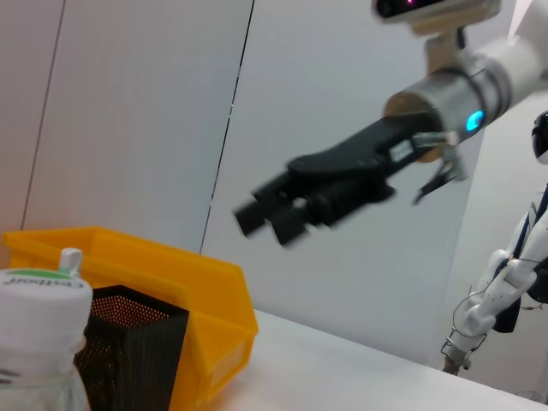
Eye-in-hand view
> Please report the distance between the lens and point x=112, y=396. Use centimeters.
33.3
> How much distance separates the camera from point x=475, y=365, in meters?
2.330
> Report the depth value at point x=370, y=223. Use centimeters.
80.7
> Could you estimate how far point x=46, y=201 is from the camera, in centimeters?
54.5
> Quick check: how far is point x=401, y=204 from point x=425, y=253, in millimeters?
81
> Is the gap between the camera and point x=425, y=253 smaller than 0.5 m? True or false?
false
